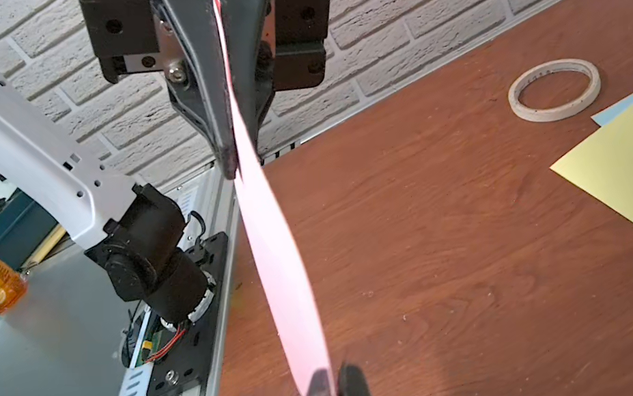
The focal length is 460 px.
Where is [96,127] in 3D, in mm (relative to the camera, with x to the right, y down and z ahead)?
(-361, -113, 772)

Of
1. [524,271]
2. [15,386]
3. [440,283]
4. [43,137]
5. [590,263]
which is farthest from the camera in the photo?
[15,386]

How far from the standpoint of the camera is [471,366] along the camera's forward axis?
34.5 cm

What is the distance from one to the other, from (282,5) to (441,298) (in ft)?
0.90

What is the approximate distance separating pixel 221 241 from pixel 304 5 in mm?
443

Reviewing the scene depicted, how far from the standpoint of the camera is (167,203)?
1.654 ft

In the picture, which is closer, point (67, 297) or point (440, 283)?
point (440, 283)

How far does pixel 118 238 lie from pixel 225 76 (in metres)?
0.37

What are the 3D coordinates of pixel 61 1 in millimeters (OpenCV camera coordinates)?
(-368, -269, 658)

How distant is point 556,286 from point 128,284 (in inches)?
15.69

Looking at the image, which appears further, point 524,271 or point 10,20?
point 10,20

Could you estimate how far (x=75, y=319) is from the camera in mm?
693

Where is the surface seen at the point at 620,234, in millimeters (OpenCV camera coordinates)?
(231, 25, 343)

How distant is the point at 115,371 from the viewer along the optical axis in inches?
22.37

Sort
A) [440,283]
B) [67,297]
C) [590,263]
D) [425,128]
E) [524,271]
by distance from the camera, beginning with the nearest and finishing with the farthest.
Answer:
[590,263] → [524,271] → [440,283] → [425,128] → [67,297]

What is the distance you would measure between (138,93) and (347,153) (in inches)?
14.41

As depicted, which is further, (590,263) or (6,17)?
(6,17)

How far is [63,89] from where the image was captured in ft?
2.41

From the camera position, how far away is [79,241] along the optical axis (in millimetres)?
468

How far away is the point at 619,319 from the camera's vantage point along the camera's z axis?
0.31m

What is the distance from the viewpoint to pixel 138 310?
614 mm

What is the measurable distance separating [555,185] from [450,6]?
0.38 meters

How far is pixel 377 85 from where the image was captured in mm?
735
